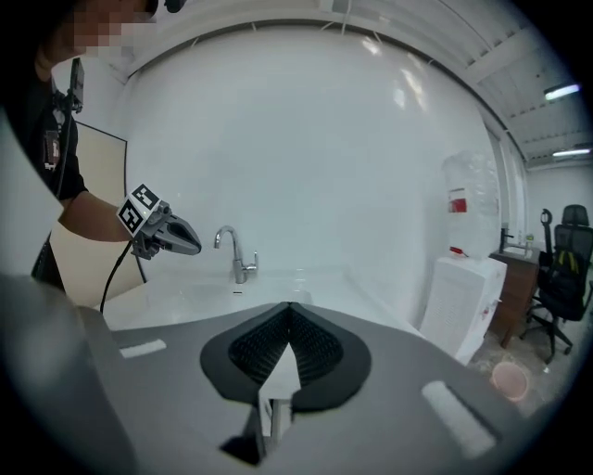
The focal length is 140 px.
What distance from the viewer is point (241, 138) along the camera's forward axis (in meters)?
0.684

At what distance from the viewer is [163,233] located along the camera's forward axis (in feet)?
0.793

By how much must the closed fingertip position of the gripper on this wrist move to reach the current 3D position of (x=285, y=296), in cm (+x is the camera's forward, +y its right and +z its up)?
(46.9, -2.9, -21.9)

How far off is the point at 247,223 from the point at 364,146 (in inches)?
30.88

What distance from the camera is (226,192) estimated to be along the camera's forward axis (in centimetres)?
69.9

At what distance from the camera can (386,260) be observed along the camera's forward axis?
0.694 metres

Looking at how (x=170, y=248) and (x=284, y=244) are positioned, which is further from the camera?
(x=284, y=244)

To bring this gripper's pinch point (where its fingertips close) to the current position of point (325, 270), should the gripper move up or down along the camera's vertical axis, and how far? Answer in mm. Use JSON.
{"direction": "down", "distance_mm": 137}

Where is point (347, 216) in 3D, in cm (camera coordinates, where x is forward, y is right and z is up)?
(69.1, 27.8, 8.8)

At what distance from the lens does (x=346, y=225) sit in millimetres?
693

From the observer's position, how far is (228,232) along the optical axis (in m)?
0.708

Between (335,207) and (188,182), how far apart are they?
868 mm

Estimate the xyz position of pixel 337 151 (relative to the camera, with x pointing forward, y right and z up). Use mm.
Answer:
(680, 238, 447)

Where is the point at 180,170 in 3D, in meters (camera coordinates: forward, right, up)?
(0.696, -0.721, 0.402)

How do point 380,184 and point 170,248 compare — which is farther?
point 380,184

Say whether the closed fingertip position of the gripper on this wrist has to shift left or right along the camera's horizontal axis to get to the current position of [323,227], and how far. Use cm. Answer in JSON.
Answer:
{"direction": "right", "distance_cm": 15.7}

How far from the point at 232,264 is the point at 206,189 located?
1.474 ft

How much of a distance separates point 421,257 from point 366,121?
0.912m

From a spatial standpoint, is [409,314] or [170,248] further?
[409,314]

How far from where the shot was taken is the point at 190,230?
1.034 feet

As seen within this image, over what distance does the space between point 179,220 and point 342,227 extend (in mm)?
669

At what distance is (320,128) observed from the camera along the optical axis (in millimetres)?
677

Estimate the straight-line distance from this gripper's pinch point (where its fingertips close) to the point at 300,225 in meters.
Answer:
0.600

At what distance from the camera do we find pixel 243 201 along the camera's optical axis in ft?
2.294

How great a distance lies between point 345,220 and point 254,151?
0.612 m
